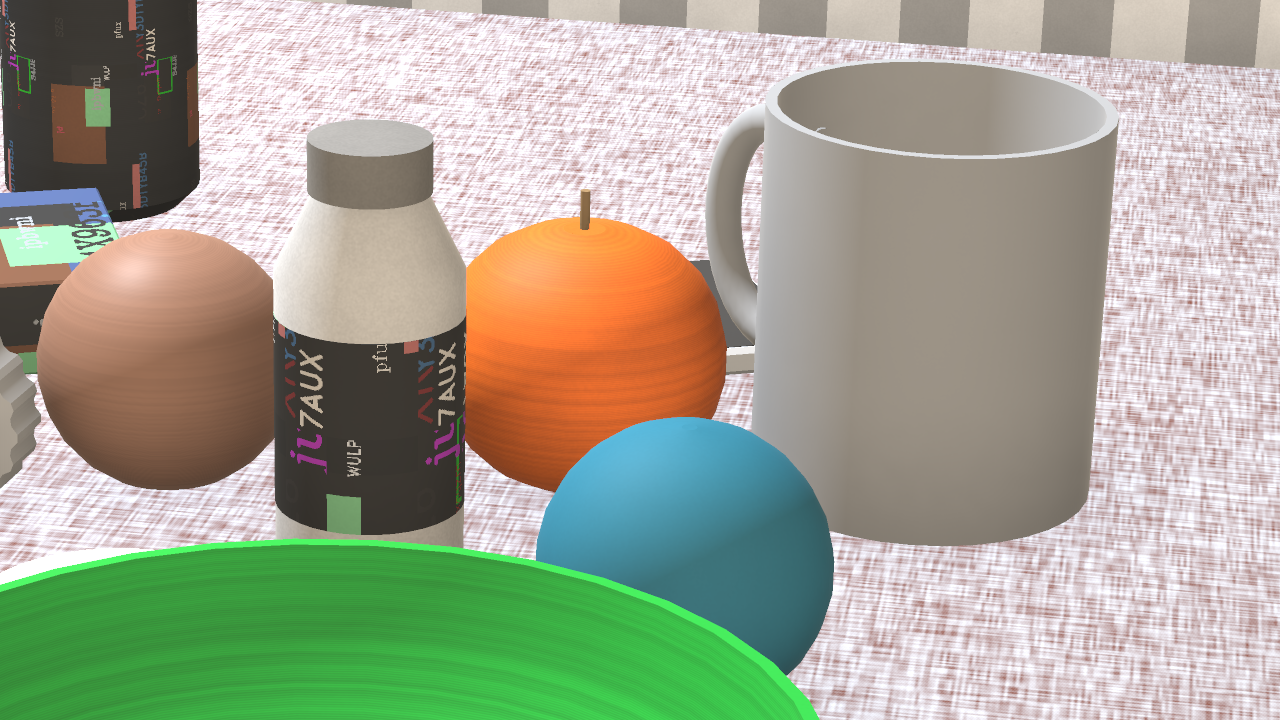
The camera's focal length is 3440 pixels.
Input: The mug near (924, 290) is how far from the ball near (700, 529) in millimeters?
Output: 132 mm.
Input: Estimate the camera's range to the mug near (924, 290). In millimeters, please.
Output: 840 mm.
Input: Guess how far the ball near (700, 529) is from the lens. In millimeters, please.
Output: 734 mm.
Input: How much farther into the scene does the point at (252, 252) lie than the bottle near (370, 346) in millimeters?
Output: 255 mm.
